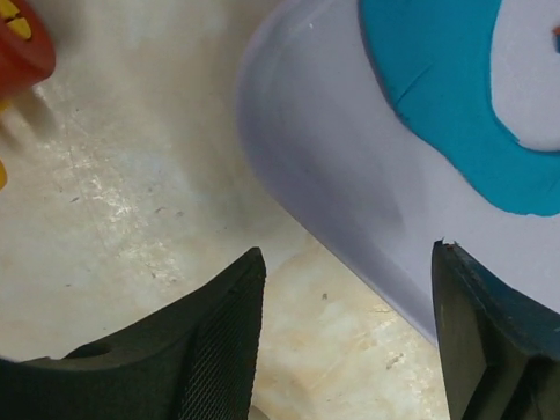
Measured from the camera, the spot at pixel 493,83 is 14.1 centimetres away.
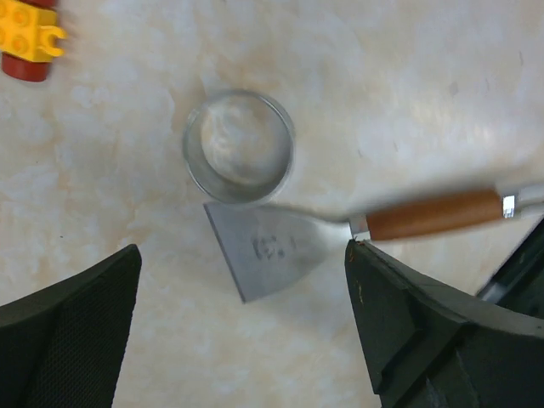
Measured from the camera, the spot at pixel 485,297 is 27.4 centimetres away.
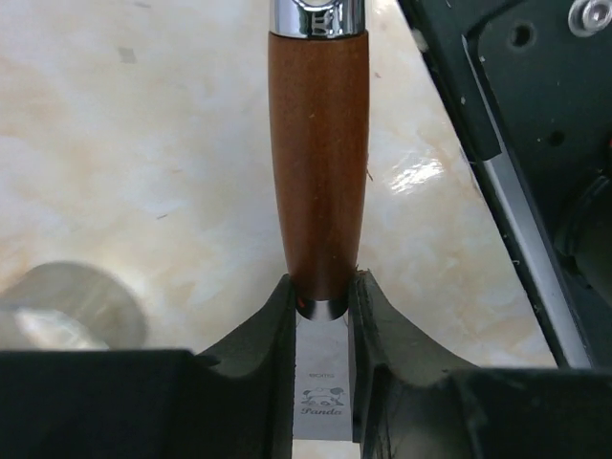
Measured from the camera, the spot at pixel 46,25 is 15.3 centimetres away.
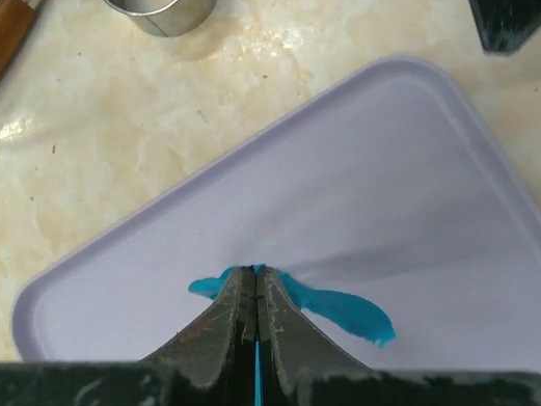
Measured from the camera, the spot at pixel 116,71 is 29.2 centimetres away.
